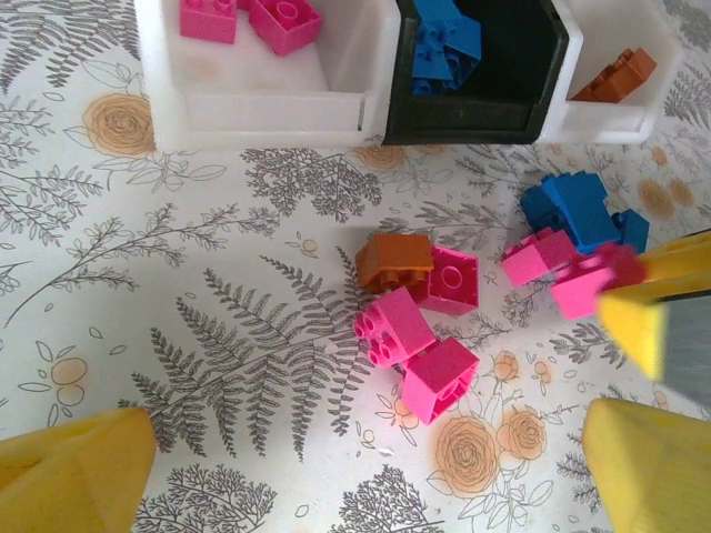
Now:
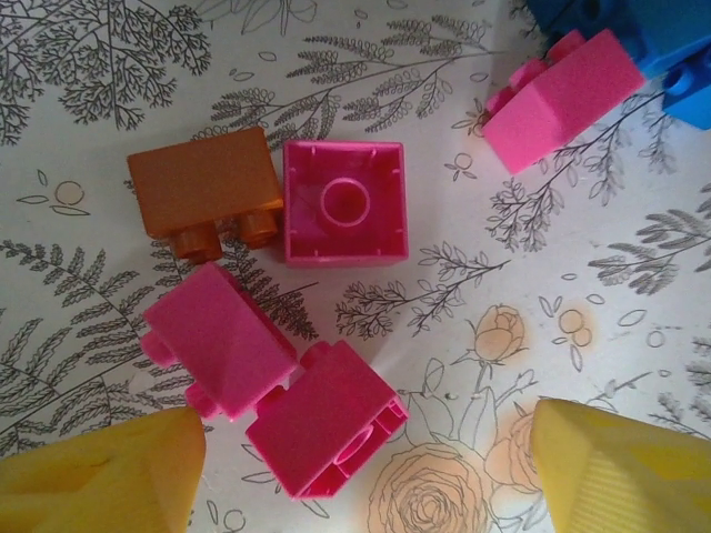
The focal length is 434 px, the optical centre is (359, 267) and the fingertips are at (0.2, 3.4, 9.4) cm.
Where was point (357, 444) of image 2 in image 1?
[449, 391]
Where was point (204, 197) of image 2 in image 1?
[402, 257]
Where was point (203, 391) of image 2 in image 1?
[386, 345]
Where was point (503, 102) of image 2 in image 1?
[516, 251]
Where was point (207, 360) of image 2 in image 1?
[400, 326]
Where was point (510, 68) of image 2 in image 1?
[515, 236]
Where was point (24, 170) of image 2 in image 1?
[291, 229]
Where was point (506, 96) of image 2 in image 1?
[517, 248]
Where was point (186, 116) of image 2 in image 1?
[367, 223]
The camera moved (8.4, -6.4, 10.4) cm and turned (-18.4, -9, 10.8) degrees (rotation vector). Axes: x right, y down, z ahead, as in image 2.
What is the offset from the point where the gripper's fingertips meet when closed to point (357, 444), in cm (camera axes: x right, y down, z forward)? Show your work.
In image 1: (449, 391)
Lens distortion: small
With the camera's turn undone = (449, 391) rotated by (18.4, 9, -10.8) degrees = (528, 226)
Shift in y = 226 − 444 = -218 px
Pixels from centre = 226 − 267 = -41 px
Depth = (focal length × move down − pixels from centre × move ahead) / shift = (434 × (-6.4) − (-41) × 10.4) / (-218) = (-2777.6 − (-426.4)) / (-218) = -2351.2 / (-218) = 10.8 cm
Right of the camera = (x − centre x) × depth / focal length = (357 − 359) × 10.8 / 434 = 0.0 cm
Down from the camera = (y − centre y) × depth / focal length = (444 − 267) × 10.8 / 434 = 4.4 cm
Offset = (right, down, depth) − fingertips = (0.0, 4.4, 10.8) − (0.2, 3.4, 9.4) = (-0.2, 1.0, 1.4) cm
Between the fingers? maybe
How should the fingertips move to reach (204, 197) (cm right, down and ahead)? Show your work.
In image 1: (402, 257)
Lens distortion: small
With the camera's turn undone = (402, 257) rotated by (18.4, 9, -10.8) degrees = (461, 94)
Shift in x = 461 − 204 = 257 px
Pixels from centre = 461 − 359 = 102 px
Depth = (focal length × move right − pixels from centre × move ahead) / shift = (434 × 8.4 − 102 × 10.4) / 257 = (3645.6 − 1060.8) / 257 = 2584.8 / 257 = 10.1 cm
Right of the camera = (x − centre x) × depth / focal length = (204 − 359) × 10.1 / 434 = -3.6 cm
Down from the camera = (y − centre y) × depth / focal length = (197 − 267) × 10.1 / 434 = -1.6 cm
Offset = (right, down, depth) − fingertips = (-3.6, -1.6, 10.1) − (0.2, 3.4, 9.4) = (-3.8, -5.0, 0.7) cm
Between the fingers? no
